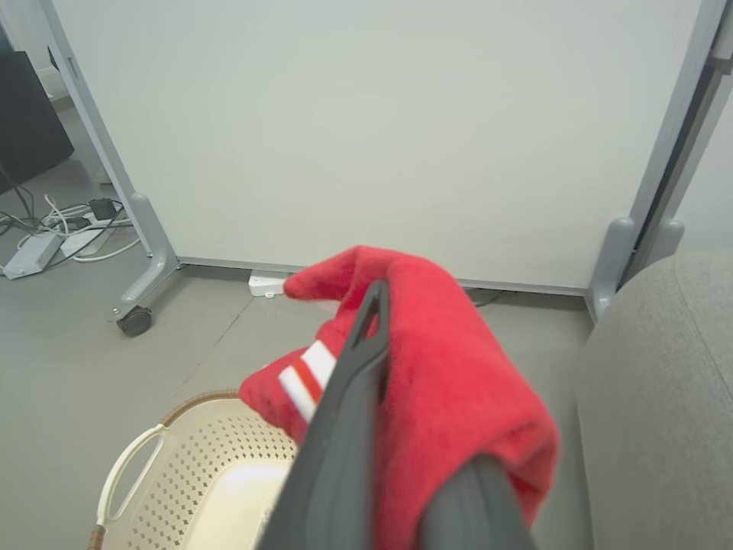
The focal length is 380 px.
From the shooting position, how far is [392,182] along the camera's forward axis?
0.66 metres

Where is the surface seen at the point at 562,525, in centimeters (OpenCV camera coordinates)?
(25.6, 33.0, 46.0)

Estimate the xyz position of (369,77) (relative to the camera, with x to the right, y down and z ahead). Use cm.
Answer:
(0.5, -29.7, 55.6)

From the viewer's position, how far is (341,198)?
70.0cm

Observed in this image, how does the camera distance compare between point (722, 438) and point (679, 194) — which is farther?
point (679, 194)

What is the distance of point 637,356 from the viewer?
12.93 inches

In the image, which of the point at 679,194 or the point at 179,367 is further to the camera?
the point at 179,367

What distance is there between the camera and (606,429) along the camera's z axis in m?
0.36

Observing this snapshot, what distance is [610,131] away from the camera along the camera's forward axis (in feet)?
1.68

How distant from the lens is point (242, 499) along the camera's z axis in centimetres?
53.2

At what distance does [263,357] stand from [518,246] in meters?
0.53

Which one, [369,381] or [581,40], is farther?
[581,40]

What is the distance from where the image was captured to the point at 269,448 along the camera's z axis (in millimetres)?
548

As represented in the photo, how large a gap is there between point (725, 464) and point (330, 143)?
2.043 ft

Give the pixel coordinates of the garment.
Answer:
(441,367)

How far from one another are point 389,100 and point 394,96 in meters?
0.01

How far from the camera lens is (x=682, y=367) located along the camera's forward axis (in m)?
0.27

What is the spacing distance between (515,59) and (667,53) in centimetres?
19.6
